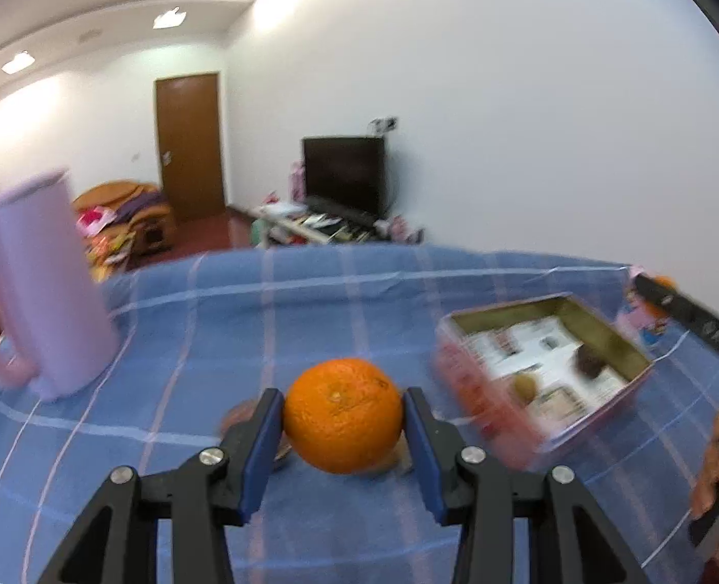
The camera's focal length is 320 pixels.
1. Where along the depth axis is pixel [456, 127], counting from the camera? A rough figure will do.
~124 cm.
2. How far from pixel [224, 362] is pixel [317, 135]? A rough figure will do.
~217 cm.
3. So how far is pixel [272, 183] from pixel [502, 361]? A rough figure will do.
~295 cm.
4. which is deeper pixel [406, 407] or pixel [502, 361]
Pixel [502, 361].
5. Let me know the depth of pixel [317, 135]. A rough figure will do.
~206 cm.
